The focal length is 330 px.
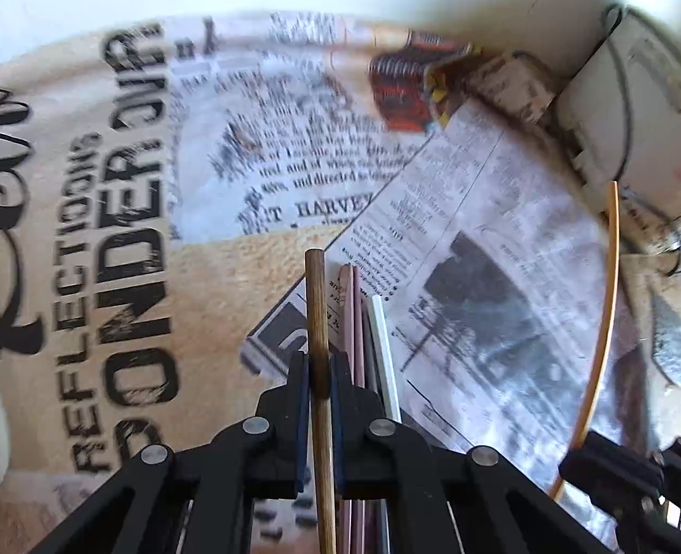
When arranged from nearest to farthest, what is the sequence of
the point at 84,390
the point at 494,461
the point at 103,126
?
the point at 494,461 < the point at 84,390 < the point at 103,126

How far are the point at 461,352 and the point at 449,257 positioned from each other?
0.058 m

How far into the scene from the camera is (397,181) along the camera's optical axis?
210mm

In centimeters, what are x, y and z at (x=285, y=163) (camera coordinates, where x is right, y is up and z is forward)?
(-3.2, 6.9, 19.0)

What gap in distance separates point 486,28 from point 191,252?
0.334 metres

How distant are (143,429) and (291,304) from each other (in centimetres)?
9.8

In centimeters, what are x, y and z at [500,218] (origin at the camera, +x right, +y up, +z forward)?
(12.0, 4.4, 22.4)

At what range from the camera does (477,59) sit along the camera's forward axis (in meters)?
0.249

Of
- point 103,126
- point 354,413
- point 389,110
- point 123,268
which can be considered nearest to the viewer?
point 354,413

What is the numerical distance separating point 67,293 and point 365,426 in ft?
0.537

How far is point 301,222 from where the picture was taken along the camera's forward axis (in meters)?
0.180

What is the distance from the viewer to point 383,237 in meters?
0.192

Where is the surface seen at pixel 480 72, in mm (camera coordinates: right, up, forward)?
(142, 202, 262)

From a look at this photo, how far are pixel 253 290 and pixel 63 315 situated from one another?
10.8 centimetres

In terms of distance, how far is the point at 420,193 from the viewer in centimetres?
21.1

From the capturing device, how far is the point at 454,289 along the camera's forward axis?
0.189 meters

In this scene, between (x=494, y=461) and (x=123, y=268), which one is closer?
(x=494, y=461)

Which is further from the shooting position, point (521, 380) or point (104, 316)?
point (521, 380)

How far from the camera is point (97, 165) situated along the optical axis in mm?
160

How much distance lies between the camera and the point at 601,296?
0.234 metres

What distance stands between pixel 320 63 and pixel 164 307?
22.7 cm

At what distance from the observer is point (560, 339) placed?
0.665 ft
